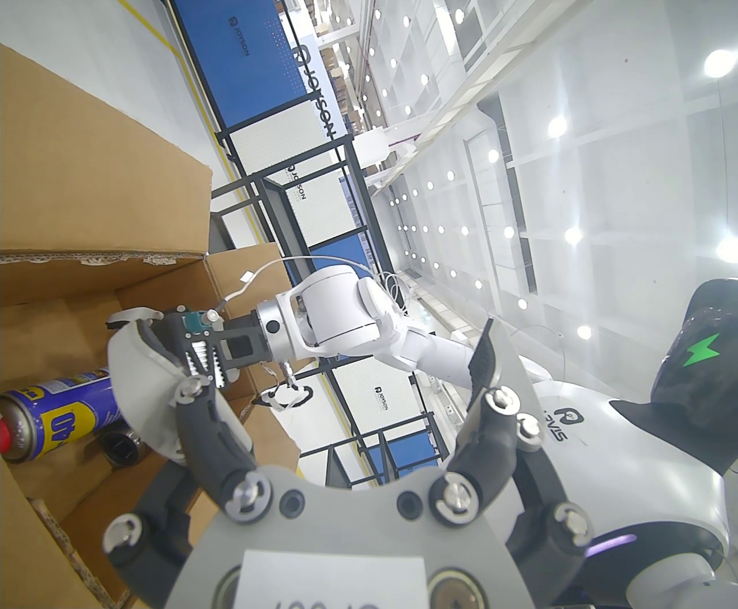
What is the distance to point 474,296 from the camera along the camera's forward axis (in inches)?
241.66

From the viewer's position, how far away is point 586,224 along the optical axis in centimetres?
384.3

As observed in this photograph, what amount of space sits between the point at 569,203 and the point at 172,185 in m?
5.25

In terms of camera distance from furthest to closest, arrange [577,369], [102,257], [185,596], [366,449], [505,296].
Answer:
1. [505,296]
2. [577,369]
3. [366,449]
4. [102,257]
5. [185,596]

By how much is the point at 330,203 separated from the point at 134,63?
186.9 cm

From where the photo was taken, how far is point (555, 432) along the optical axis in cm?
35.4

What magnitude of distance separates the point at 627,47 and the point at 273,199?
436.1 centimetres

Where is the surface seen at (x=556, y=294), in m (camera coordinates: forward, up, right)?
(4.437, 0.243, 3.350)

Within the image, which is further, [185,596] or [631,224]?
[631,224]

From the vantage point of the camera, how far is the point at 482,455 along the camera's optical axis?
6.8cm

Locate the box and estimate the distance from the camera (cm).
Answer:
(87,173), 19.4 cm

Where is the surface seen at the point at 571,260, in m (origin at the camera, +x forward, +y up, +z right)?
(4.222, 0.770, 3.449)

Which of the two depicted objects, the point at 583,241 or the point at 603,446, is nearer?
the point at 603,446

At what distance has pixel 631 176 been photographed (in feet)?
10.10

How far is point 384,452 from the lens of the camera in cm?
165.8

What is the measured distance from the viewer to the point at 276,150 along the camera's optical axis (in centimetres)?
285.1

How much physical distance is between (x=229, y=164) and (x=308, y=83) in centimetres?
113.6

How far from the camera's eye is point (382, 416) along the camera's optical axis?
367.2 cm
